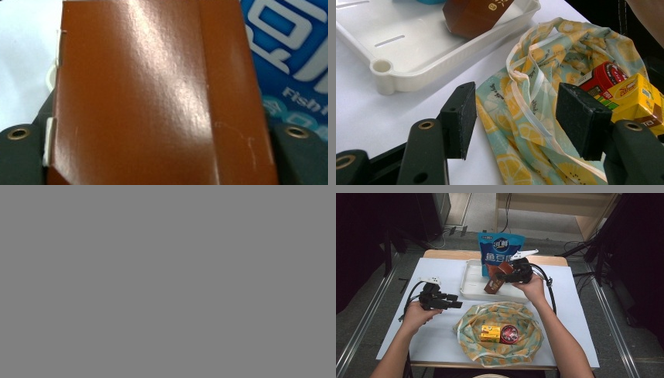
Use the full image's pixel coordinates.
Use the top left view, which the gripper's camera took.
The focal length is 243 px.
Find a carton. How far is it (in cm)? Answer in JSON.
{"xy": [156, 111], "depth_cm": 7.3}
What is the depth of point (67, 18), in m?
0.09
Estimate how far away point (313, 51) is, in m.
0.11
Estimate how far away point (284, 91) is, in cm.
13.2
